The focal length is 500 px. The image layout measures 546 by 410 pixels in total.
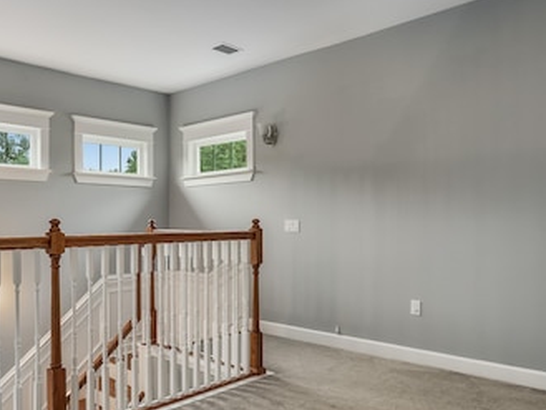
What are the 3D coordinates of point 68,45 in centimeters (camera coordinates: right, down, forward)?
(-181, -141, 423)

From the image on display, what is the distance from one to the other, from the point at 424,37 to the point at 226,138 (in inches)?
85.2

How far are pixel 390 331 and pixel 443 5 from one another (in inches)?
99.1

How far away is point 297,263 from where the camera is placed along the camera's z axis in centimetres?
489

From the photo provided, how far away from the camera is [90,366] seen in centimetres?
253

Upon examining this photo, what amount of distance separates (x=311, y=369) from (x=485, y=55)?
2.60 meters

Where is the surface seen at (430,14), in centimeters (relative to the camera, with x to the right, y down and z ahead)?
(114, -144, 422)

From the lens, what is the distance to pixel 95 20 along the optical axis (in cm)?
377

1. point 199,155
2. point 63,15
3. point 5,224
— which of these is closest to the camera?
point 63,15

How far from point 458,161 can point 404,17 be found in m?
1.20

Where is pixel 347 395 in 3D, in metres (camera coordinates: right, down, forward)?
(0.46, 1.24, 3.32)

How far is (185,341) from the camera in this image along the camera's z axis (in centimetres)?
320

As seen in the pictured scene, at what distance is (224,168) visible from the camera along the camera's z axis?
561 centimetres

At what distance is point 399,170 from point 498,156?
704 mm

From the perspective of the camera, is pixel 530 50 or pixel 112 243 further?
pixel 530 50

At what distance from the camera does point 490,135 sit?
3986mm

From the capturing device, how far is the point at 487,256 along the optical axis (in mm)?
3957

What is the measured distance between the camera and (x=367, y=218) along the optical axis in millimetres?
4505

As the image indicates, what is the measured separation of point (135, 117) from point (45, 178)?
1383 millimetres

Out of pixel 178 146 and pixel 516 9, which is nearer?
pixel 516 9

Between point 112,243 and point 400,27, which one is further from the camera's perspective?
point 400,27

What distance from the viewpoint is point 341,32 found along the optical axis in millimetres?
4470

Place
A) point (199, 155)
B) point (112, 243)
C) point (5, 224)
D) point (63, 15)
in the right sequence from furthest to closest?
1. point (199, 155)
2. point (5, 224)
3. point (63, 15)
4. point (112, 243)
